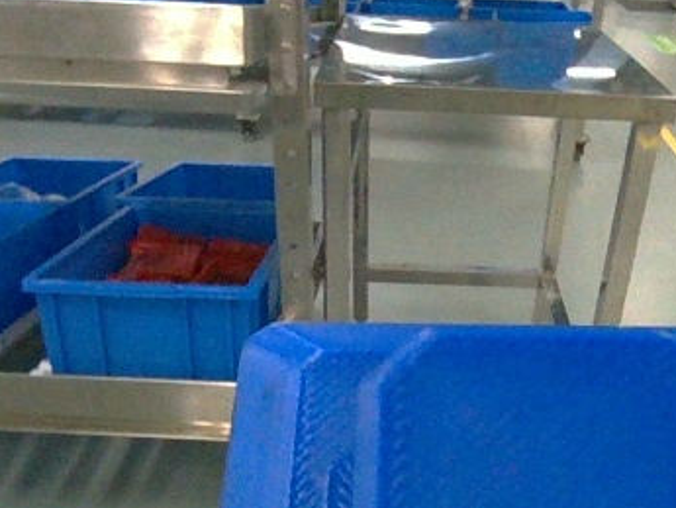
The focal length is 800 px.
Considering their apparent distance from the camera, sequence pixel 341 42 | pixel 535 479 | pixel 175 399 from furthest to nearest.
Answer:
pixel 341 42, pixel 175 399, pixel 535 479

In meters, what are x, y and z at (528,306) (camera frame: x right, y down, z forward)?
(0.536, 0.150, 2.201)

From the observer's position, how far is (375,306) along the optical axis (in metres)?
2.192

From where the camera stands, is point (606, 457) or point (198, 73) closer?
point (606, 457)

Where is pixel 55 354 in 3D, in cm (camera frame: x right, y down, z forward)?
(-43.2, 15.7, 125.4)

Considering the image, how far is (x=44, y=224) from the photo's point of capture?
156.7cm

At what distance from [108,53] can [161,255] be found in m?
0.603

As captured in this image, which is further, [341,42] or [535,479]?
[341,42]

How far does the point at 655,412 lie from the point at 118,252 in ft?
5.089

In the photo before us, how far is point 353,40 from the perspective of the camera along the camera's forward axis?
1509 millimetres

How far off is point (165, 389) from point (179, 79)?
47.8cm

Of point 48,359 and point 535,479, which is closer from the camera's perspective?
point 535,479

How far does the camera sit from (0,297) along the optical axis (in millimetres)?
1402

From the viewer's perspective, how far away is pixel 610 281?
128.9 cm

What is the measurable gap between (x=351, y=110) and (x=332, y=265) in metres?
0.257

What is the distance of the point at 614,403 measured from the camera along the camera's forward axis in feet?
0.209

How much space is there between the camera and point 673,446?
0.061 m

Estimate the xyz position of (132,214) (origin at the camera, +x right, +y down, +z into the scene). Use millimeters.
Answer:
(-405, -74, 1635)

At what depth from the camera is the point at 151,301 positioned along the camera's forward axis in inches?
47.49

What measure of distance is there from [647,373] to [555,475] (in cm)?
1.2

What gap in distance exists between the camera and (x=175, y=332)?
1222 mm

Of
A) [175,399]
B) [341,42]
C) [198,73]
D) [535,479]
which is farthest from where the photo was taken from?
[341,42]
